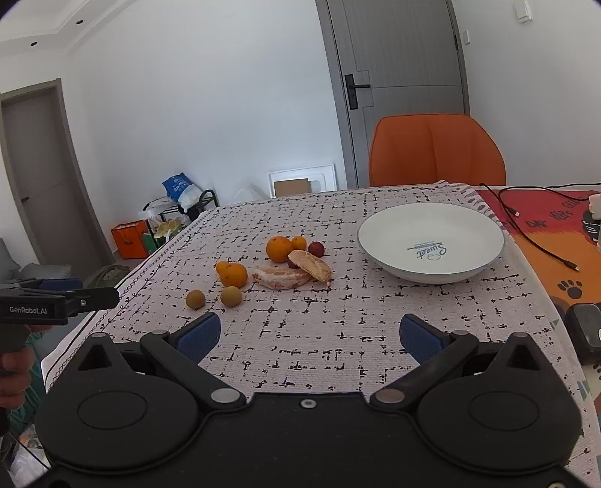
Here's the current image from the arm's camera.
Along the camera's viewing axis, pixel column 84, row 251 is 7.1 feet out.
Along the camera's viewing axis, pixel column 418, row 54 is 4.4 feet out.
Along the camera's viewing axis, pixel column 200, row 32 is 4.8 feet out.
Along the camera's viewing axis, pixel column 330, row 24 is 4.4 feet out.
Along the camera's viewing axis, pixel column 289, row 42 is 4.8 feet out.
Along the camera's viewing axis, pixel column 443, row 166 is 2.8 feet out.
